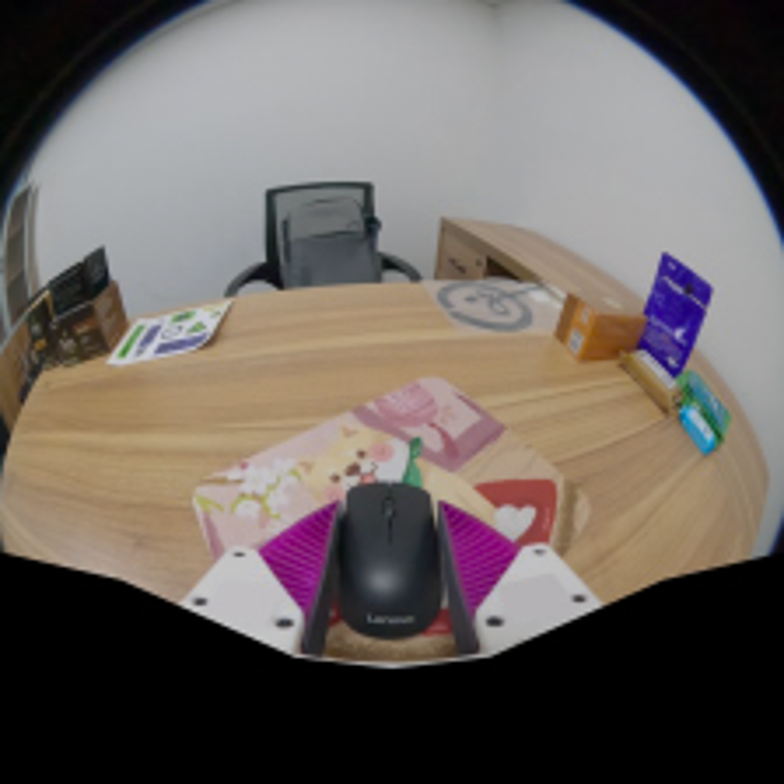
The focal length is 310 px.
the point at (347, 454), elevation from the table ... 0.000 m
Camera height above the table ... 0.197 m
